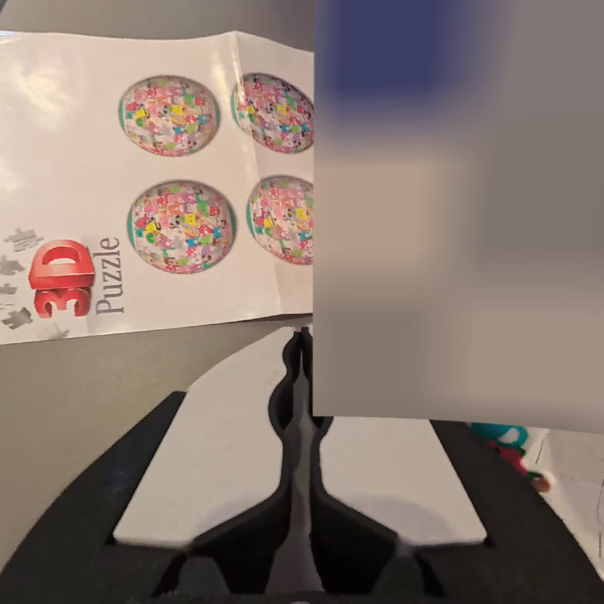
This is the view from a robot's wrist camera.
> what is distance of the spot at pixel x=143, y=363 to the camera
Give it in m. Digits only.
0.149
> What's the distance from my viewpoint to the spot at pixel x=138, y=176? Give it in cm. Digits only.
18.2
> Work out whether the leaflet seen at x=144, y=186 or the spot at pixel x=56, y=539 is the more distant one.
leaflet seen at x=144, y=186
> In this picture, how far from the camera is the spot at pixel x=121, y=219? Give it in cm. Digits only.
17.2
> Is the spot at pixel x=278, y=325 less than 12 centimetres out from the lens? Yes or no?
no
